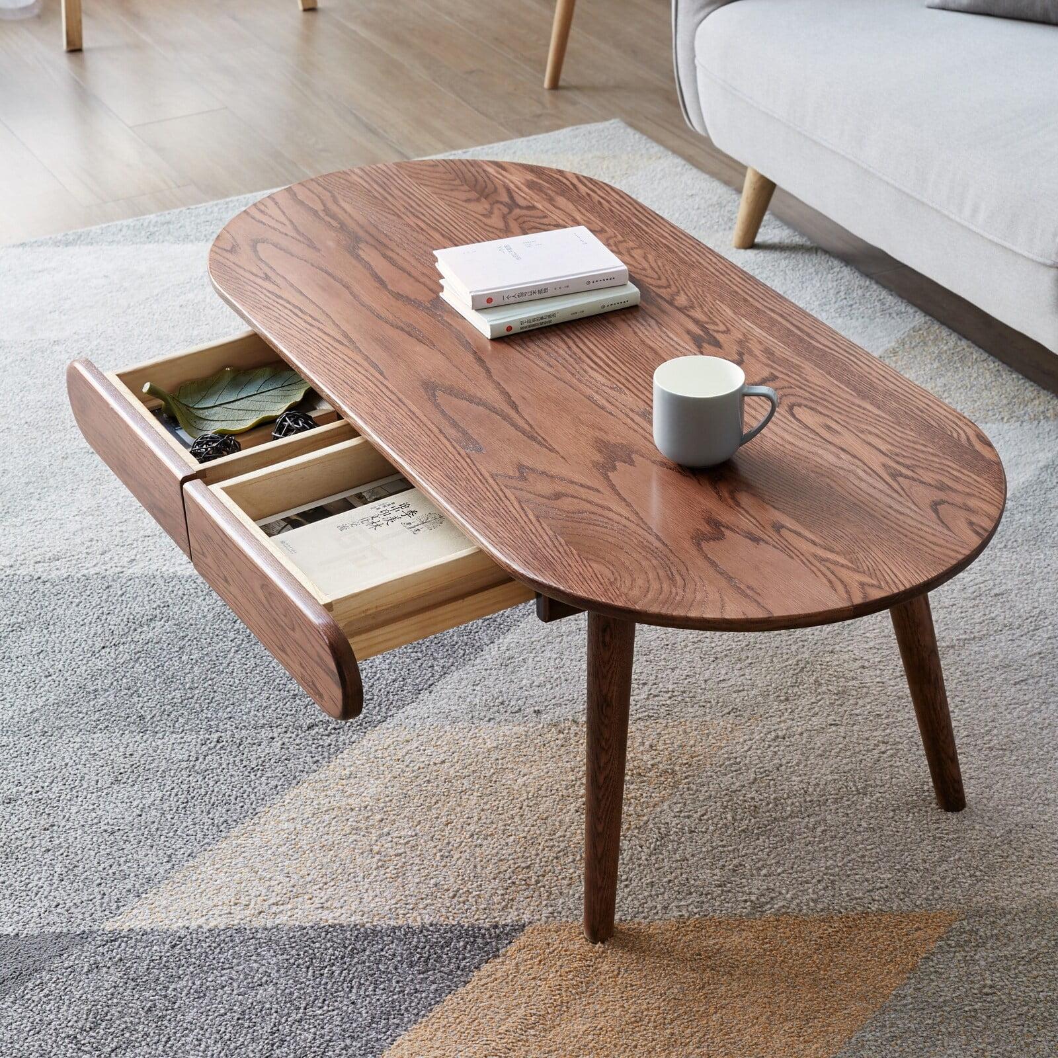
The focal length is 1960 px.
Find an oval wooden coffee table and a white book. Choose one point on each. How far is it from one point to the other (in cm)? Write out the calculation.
Oval wooden coffee table: at (597, 453), depth ~ 193.4 cm
White book: at (370, 541), depth ~ 202.3 cm
Gap in the image plane ~ 24.6 cm
Depth gap = 202.3 - 193.4 = 8.9 cm
Straight-line distance = sqrt(gap in the image plane**2 + depth gap**2) = sqrt(24.6**2 + 8.9**2) = 26.2 cm
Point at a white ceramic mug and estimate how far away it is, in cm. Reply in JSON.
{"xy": [703, 410], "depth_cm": 184.1}
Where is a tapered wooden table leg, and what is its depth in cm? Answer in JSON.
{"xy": [606, 770], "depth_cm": 188.3}
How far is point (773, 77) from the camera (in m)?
2.890
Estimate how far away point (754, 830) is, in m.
2.088
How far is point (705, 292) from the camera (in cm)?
221.1
